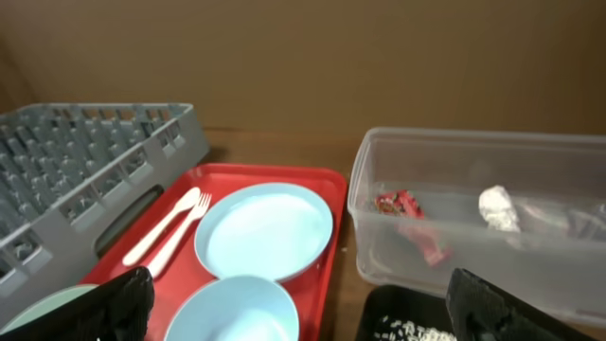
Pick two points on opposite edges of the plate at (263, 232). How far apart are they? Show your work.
Actual size ≈ 18.1 cm
Edges: (198, 228), (331, 234)
Apparent size = √((331 − 198)² + (234 − 228)²) = 133 px
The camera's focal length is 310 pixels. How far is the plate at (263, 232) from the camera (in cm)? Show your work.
Depth = focal length × actual size / apparent size = 310 × 18.1 / 133 = 42.2 cm
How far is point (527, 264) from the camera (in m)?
0.266
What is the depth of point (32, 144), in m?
0.631
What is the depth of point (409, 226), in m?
0.278
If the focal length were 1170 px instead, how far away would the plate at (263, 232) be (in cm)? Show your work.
Depth = focal length × actual size / apparent size = 1170 × 18.1 / 133 = 159.2 cm
